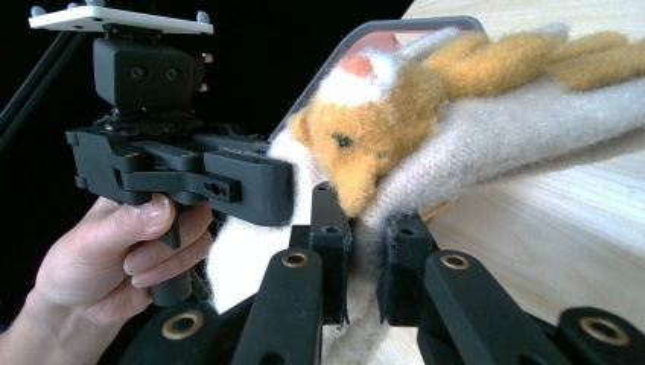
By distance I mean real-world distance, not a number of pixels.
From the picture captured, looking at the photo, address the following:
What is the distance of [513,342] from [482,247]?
0.23 meters

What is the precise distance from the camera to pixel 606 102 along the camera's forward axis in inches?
3.37

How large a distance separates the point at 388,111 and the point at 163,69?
148 mm

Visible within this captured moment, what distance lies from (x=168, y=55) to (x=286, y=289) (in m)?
0.17

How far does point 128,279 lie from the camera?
19.7cm

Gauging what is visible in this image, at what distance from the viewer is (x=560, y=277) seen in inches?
8.32

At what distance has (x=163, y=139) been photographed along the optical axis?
0.18 m

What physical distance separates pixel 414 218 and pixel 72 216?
1065mm

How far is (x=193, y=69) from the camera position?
0.651 feet

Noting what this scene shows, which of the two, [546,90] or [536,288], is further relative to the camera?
[536,288]

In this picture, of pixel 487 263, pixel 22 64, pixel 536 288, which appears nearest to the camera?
pixel 536 288

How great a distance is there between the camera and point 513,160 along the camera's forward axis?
89 millimetres

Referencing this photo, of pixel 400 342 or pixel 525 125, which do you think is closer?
pixel 525 125

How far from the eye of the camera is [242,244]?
144mm

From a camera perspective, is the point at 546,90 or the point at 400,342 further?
the point at 400,342

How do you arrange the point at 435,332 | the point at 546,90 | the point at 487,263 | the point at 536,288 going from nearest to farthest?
the point at 435,332
the point at 546,90
the point at 536,288
the point at 487,263

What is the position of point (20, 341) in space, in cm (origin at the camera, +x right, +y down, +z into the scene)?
(-18.9, 10.0, 20.6)

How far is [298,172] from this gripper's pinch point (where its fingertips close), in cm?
2.0

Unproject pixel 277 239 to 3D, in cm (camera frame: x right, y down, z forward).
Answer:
(-1.8, 2.3, 13.4)

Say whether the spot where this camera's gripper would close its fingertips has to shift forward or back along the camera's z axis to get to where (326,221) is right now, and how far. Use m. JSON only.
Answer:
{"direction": "back", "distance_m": 0.032}

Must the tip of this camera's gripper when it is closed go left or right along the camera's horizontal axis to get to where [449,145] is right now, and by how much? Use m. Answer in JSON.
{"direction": "right", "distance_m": 0.025}

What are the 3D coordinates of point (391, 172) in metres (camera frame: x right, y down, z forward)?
(0.019, -0.003, 0.092)

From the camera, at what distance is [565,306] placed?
0.20 metres

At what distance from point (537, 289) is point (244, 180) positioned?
0.682 ft

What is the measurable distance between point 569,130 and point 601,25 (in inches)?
11.07

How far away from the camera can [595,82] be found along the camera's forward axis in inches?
3.50

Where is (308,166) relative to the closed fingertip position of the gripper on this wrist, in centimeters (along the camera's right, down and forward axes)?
(-1.4, -1.2, 0.0)
